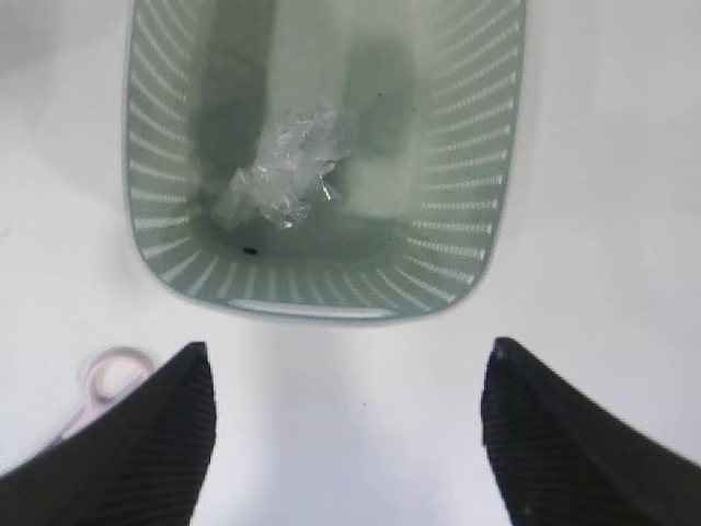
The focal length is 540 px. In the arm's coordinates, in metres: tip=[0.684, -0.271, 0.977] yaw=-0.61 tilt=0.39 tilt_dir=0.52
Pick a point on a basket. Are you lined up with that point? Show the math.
Basket: pixel (319, 308)
Spot straight below the gripper: (288, 270)
Gap right in the picture ~ 0.010 m
Gap up in the picture ~ -0.011 m
Picture right, in the arm's axes = (cos(yaw), sin(yaw)) = (cos(-0.61), sin(-0.61)) = (0.820, -0.573)
Picture up, in the arm's axes = (-sin(yaw), cos(yaw)) = (0.573, 0.820)
Move = gap right * picture right + gap up * picture up = 0.010 * (0.820, -0.573) + (-0.011) * (0.573, 0.820) = (0.002, -0.015) m
Target = tip + move = (0.684, -0.271) + (0.002, -0.015) = (0.686, -0.286) m
Distance to move = sqrt(0.002**2 + (-0.015)**2) = 0.015 m
Lined up (within 0.02 m)? 0.015 < 0.02, so yes
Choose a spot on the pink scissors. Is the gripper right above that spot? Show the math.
Pink scissors: pixel (104, 384)
Spot straight below the gripper: (288, 270)
Gap right in the picture ~ -0.093 m
Gap up in the picture ~ -0.059 m
Picture right, in the arm's axes = (cos(yaw), sin(yaw)) = (cos(-0.61), sin(-0.61)) = (0.820, -0.573)
Picture up, in the arm's axes = (-sin(yaw), cos(yaw)) = (0.573, 0.820)
Move = gap right * picture right + gap up * picture up = -0.093 * (0.820, -0.573) + (-0.059) * (0.573, 0.820) = (-0.110, 0.005) m
Target = tip + move = (0.684, -0.271) + (-0.110, 0.005) = (0.574, -0.266) m
Distance to move = sqrt((-0.110)**2 + 0.005**2) = 0.110 m
Lined up (within 0.02 m)? 0.110 >= 0.02, so no
